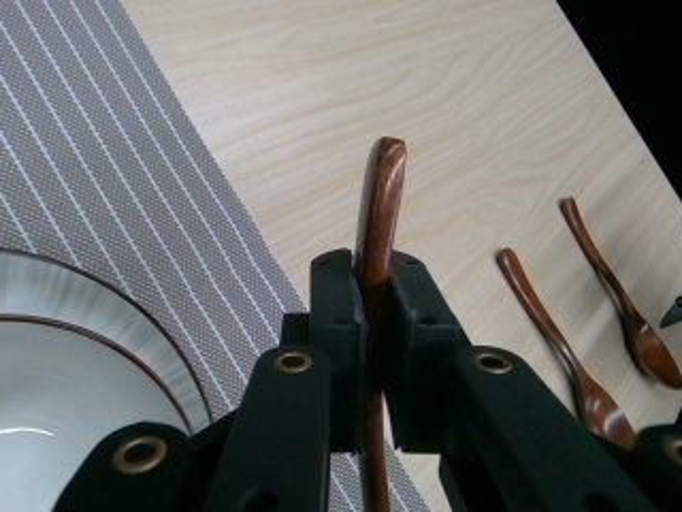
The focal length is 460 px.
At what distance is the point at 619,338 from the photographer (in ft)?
1.335

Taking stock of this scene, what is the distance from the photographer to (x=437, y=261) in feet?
1.064

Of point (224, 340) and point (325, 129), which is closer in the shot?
point (224, 340)

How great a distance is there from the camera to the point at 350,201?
0.300 meters

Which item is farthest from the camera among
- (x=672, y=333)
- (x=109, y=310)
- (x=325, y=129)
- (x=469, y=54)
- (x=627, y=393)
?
(x=672, y=333)

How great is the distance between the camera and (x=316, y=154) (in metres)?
0.297

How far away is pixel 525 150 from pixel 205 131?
0.291m

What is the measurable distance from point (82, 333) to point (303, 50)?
25.5 centimetres

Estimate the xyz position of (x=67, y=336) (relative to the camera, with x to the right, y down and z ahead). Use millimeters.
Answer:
(-81, 24, 133)

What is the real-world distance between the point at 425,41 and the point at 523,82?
0.123m

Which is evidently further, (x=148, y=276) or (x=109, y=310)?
(x=148, y=276)

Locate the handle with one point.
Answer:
[380,214]

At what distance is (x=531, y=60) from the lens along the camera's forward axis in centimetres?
47.7

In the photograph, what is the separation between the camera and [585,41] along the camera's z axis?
0.585 m

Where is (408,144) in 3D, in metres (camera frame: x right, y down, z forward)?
(0.049, -0.083, 0.345)

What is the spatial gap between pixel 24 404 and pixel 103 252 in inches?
2.97

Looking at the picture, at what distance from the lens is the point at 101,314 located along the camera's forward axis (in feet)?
0.602

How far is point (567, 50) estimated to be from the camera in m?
0.525
